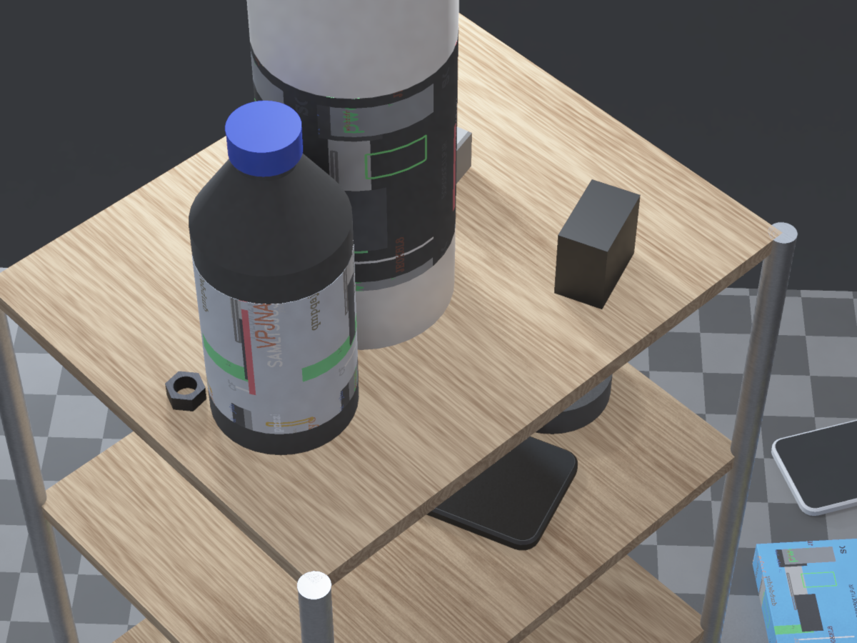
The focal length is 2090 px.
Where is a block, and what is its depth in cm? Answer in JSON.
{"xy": [596, 243], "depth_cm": 95.5}
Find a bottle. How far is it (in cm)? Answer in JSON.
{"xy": [276, 288], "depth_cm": 84.3}
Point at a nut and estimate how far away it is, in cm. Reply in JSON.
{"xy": [186, 383], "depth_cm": 94.6}
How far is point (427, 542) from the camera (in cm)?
109.9
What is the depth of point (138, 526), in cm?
110.6
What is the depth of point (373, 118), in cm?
85.8
